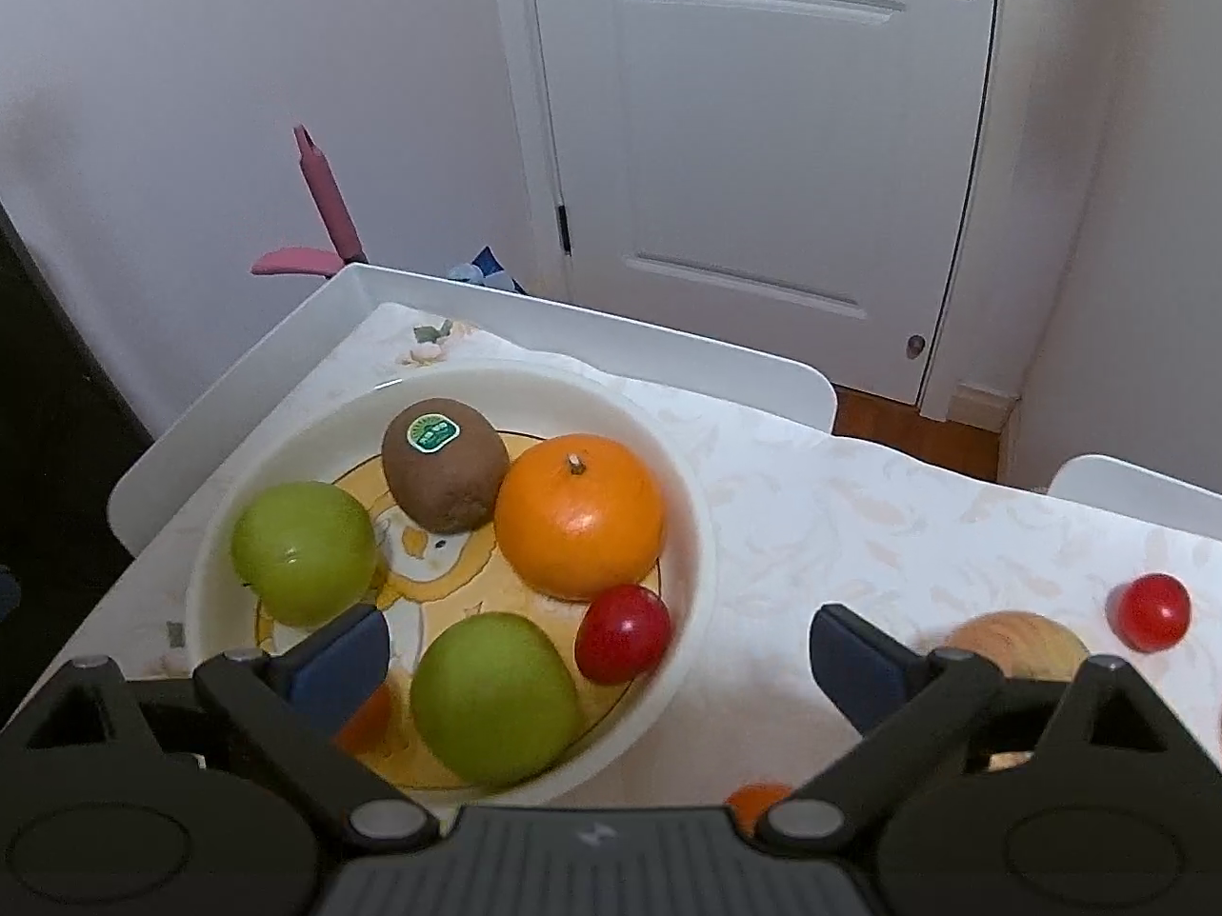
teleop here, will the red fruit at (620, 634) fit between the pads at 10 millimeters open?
Nope.

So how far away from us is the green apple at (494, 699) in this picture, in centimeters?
18.6 centimeters.

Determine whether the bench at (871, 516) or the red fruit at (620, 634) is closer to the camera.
The red fruit.

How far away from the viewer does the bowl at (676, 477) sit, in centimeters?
26.0 centimeters.

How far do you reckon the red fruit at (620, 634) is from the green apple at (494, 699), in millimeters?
49 millimeters.

